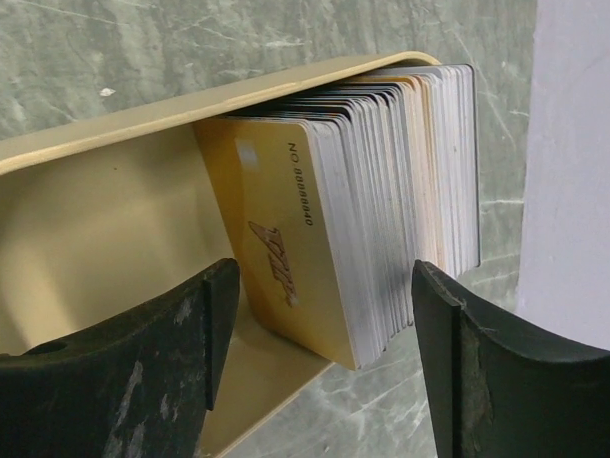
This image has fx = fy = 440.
The gap from the gripper tips to the tan oval tray seen at 66,218 is around 8.0 centimetres.
